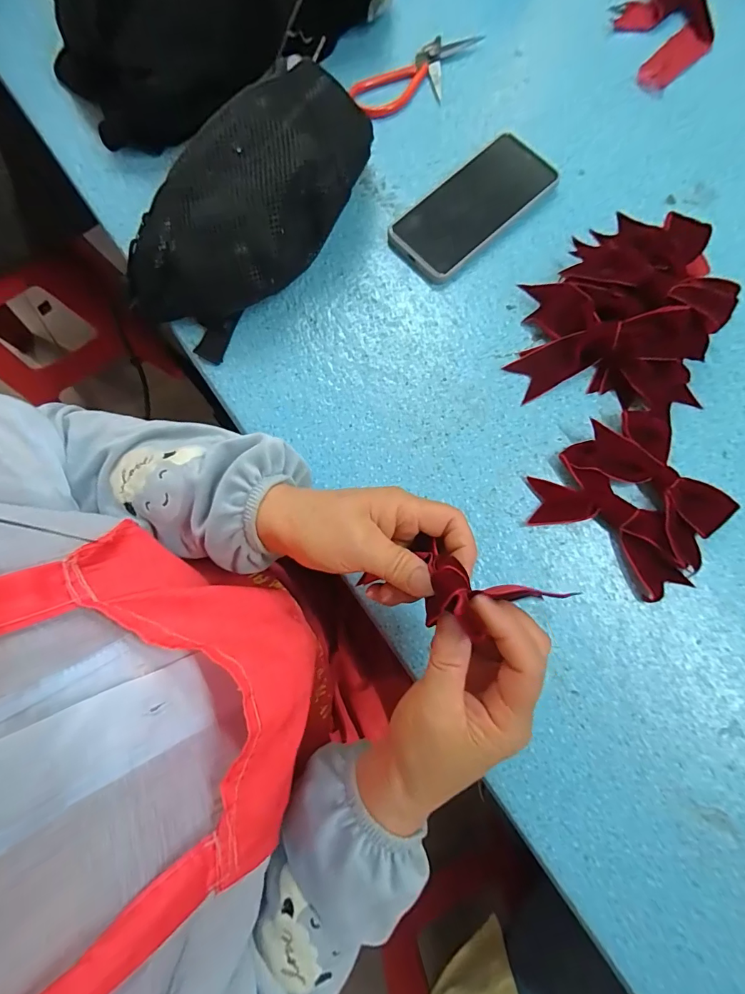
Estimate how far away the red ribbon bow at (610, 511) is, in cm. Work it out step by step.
Edges: (528, 477), (692, 584)
Real size parallel to the image plane ≈ 15.9 cm
Size in pixels = √((692 - 528)² + (584 - 477)²) = 196 px
Focal length ≈ 430 px
Depth = focal length × real size / size in pixels = 430 × 15.9 / 196 = 34.9 cm
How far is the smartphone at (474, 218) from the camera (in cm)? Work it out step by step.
Edges: (408, 261), (534, 151)
Real size parallel to the image plane ≈ 16.1 cm
Size in pixels = √((534 - 408)² + (261 - 151)²) = 167 px
Depth = focal length × real size / size in pixels = 430 × 16.1 / 167 = 41.5 cm
